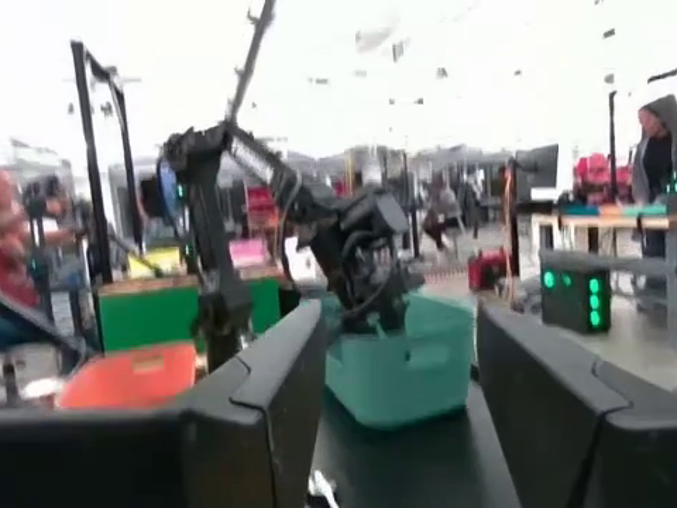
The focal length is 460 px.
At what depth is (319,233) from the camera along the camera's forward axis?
1.952ft

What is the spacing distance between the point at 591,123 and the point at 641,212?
6.921 feet

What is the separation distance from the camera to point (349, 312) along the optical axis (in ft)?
1.902

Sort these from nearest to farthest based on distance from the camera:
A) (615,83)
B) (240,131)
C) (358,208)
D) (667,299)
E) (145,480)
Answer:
(145,480), (358,208), (240,131), (667,299), (615,83)

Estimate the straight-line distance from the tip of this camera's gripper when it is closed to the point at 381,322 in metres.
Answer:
0.505

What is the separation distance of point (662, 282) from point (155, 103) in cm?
483.1

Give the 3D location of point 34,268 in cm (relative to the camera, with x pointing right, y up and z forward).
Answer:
(-134.4, -6.6, 206.1)

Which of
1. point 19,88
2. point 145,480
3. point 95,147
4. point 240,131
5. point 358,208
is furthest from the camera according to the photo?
point 19,88

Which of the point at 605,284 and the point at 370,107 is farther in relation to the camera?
the point at 370,107

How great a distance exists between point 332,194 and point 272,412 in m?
0.569

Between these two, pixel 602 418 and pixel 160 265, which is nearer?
pixel 602 418

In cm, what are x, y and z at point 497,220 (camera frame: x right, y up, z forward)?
(184.6, 38.5, 524.7)

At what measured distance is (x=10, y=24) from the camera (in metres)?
3.570

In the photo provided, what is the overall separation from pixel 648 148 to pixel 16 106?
4.825 m

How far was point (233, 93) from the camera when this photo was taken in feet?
16.588

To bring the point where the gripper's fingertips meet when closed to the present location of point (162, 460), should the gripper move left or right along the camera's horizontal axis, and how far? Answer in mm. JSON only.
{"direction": "left", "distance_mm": 28}

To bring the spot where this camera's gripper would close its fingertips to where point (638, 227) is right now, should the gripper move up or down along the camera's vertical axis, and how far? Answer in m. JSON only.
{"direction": "up", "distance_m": 0.184}

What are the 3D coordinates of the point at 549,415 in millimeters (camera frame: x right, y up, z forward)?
(34, -26, 72)

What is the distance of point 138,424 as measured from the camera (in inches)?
1.45

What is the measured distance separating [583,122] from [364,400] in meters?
5.164

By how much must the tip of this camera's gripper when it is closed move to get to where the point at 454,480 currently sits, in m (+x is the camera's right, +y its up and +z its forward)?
(0.097, -0.198, 0.322)

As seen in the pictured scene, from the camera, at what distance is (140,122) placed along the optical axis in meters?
4.522

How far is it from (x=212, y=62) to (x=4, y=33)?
1.699m

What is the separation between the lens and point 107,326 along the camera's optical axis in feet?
6.164

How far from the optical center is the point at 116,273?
7.775ft

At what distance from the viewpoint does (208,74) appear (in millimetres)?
4761
